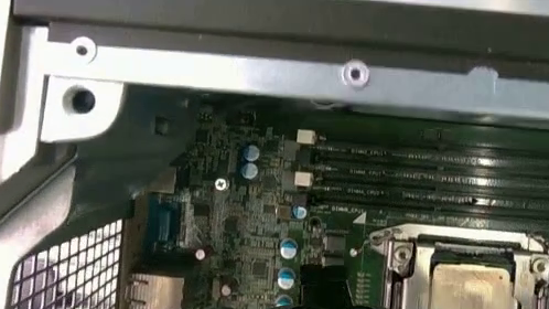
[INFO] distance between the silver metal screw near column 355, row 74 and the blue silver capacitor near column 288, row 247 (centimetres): 15
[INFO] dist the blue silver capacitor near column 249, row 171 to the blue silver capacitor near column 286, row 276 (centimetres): 5
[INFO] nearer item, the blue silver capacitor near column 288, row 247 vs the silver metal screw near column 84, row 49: silver metal screw
